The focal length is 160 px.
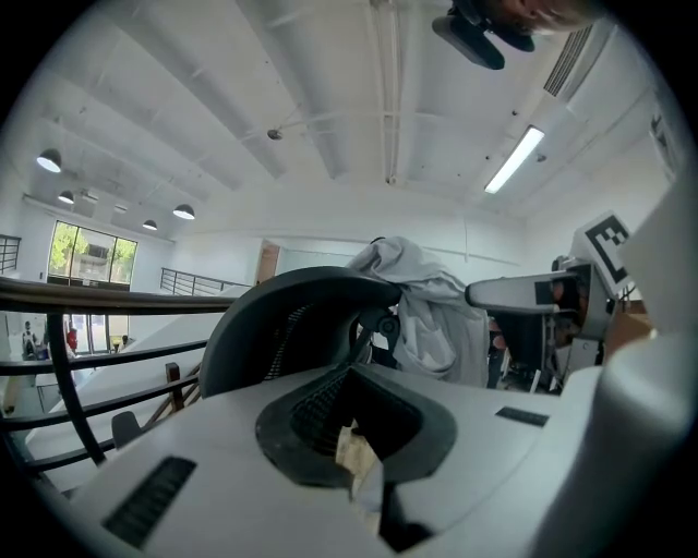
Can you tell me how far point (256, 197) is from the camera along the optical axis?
3.732 m

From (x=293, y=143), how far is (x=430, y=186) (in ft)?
9.038

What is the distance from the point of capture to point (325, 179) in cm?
332.5

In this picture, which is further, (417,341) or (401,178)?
(401,178)

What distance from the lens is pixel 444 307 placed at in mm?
164

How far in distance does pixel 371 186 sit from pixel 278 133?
2044mm

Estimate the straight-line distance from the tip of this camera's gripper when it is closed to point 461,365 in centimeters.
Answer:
13.0

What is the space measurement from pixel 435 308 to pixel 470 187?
3744 millimetres

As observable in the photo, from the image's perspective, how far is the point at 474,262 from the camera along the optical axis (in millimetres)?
2623

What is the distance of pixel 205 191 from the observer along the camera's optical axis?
3.808m

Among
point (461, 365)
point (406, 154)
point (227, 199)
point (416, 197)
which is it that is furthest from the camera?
point (227, 199)

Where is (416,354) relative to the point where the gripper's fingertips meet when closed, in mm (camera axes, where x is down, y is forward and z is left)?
(23, 47, -62)

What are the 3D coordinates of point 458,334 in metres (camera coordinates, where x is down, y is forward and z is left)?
(0.057, 0.157, -0.120)

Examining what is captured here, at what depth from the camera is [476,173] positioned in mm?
2149

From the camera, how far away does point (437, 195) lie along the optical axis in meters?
2.794

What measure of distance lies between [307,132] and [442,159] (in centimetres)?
220.8

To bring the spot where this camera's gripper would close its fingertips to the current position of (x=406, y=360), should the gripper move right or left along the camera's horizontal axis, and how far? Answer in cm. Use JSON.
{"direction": "right", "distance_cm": 5.4}

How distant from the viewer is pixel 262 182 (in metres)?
3.702

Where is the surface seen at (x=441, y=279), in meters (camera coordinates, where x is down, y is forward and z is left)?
(-0.002, 0.151, -0.092)

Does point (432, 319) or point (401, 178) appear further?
point (401, 178)

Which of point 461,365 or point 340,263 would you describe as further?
point 340,263

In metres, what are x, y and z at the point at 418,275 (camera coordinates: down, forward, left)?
(-0.006, 0.158, -0.070)

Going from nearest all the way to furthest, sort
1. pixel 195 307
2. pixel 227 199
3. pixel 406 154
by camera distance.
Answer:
pixel 195 307 < pixel 406 154 < pixel 227 199

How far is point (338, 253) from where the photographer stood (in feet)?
15.325

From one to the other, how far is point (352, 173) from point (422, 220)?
177.9 cm

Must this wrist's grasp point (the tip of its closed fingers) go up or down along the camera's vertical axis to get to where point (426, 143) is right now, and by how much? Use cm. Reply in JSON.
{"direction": "up", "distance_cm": 215.3}

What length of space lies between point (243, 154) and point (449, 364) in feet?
14.809
